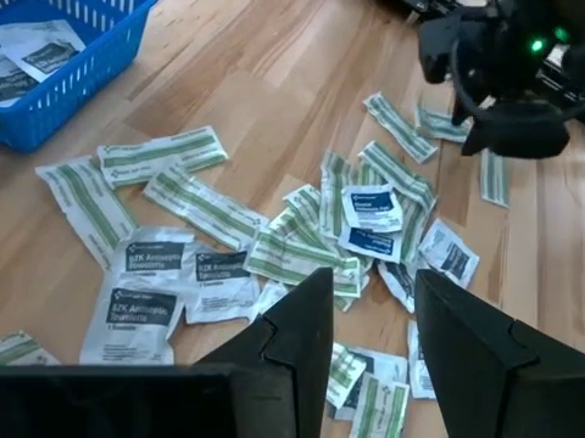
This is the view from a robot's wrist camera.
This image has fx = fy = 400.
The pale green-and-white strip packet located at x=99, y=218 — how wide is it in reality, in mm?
~32 millimeters
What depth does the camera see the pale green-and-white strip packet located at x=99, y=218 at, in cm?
~25.4 centimeters
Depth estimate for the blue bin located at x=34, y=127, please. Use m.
~0.239 meters
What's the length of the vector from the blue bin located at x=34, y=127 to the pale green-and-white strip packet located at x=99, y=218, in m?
~0.065 meters
